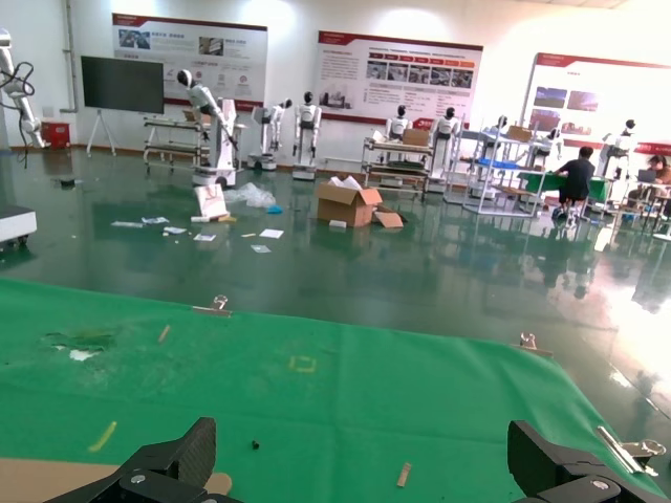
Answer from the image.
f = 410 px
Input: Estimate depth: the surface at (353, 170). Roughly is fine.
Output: 7.2 m
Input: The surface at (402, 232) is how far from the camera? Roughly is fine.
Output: 4.7 m
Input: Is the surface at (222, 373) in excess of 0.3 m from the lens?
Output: yes
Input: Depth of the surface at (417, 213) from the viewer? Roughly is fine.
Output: 5.7 m
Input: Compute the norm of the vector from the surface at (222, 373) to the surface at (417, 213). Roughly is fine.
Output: 5.3 m
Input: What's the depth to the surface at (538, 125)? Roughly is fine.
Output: 6.6 m
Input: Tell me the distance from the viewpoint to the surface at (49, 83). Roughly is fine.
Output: 6.9 m
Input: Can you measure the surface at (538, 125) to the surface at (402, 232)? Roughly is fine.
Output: 3.7 m
